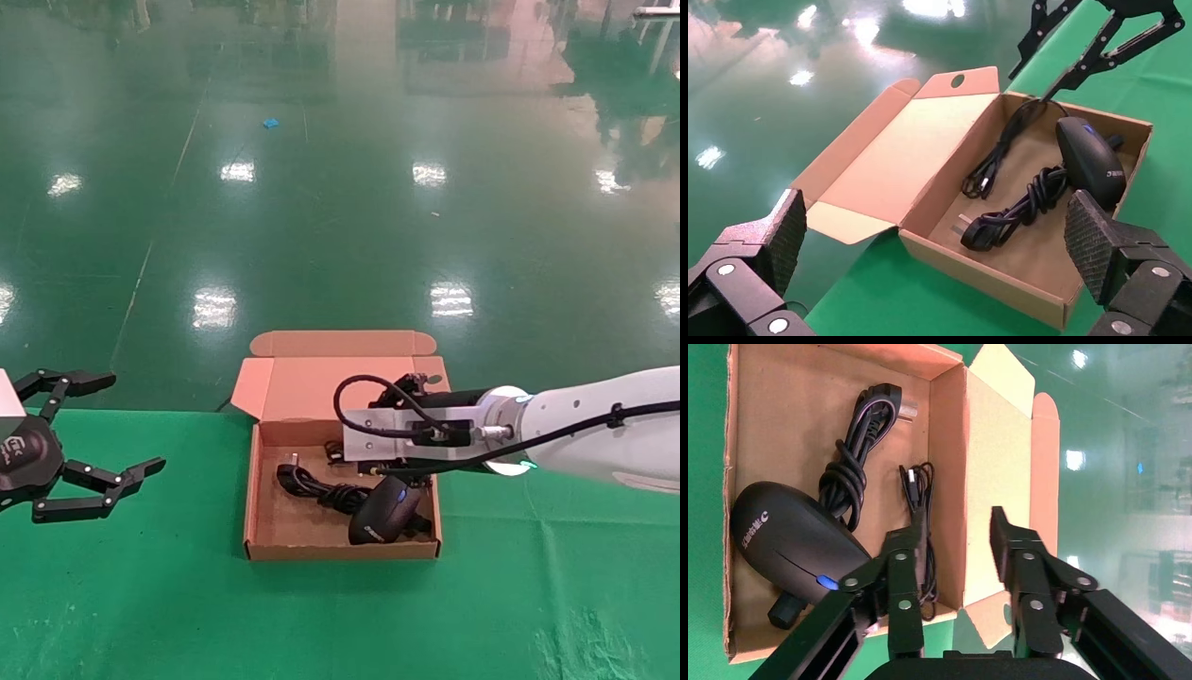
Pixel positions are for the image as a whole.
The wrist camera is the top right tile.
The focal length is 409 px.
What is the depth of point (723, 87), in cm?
235.8
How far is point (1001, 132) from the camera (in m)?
0.531
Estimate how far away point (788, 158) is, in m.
1.854
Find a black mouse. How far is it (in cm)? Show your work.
Location: (1088, 158)
Opposite edges: (1067, 169), (1115, 153)
Size in the image = √((1115 − 1067)² + (169 − 153)²) = 51 px
Actual size ≈ 4.9 cm
Depth = focal length × actual size / size in the image = 409 × 4.9 / 51 = 39.3 cm
